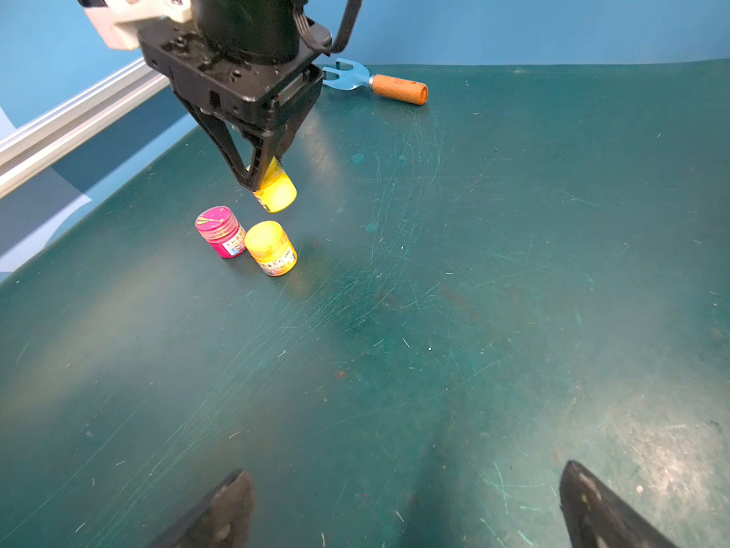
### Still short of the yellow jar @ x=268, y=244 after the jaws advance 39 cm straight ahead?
No

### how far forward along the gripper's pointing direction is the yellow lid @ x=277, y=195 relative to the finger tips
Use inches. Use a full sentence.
The along-axis distance from the fingertips to the yellow lid @ x=277, y=195 works out to 7.8 in.

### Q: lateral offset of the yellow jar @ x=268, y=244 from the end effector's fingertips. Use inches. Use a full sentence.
In the left-right direction, the yellow jar @ x=268, y=244 is displaced from the claw by 4.3 in left.

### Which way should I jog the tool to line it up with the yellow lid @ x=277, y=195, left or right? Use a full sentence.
Compared with the jaws, the yellow lid @ x=277, y=195 is off to the left.

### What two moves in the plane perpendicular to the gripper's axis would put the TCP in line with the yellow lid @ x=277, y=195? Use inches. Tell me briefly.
Move 4.1 in left and 1.8 in up.

